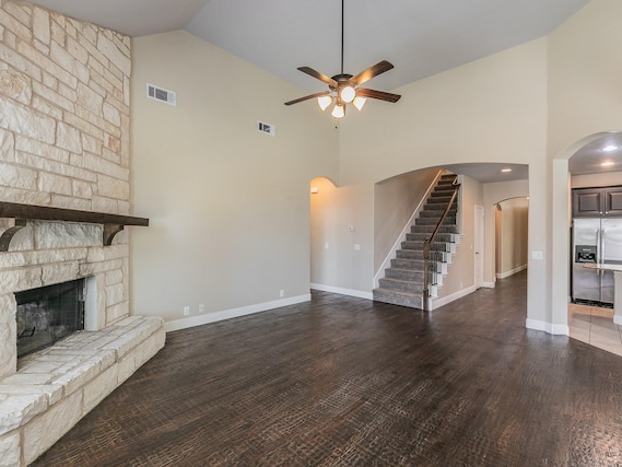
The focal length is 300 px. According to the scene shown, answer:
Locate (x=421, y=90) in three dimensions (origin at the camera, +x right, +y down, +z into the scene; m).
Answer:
(2.11, -2.75, 5.93)

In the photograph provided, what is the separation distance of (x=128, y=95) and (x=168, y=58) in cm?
90

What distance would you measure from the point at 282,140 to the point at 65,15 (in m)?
3.56

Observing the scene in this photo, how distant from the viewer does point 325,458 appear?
2002 mm

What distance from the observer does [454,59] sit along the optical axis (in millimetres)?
5269

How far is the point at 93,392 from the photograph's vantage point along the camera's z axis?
96.3 inches

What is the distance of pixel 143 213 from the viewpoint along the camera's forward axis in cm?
403

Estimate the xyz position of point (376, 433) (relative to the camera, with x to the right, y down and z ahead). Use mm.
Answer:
(481, 1481, 2272)

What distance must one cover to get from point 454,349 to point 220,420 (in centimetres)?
302

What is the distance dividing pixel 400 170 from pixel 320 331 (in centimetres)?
359

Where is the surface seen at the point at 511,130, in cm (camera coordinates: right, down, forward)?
(317, -163, 495)

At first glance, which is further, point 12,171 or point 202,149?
point 202,149

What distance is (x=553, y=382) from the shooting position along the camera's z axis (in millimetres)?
3141

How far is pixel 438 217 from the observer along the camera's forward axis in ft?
25.9

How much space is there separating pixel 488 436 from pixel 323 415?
122 cm

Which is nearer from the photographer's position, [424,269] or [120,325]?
[120,325]

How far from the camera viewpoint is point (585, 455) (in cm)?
210

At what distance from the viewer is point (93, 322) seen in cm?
321

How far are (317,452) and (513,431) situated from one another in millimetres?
1500

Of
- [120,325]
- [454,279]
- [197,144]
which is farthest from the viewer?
[454,279]

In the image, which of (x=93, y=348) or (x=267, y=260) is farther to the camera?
(x=267, y=260)

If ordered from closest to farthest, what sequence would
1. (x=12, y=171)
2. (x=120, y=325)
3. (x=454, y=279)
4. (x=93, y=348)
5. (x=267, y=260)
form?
(x=12, y=171) < (x=93, y=348) < (x=120, y=325) < (x=267, y=260) < (x=454, y=279)

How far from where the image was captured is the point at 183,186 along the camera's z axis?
14.6ft
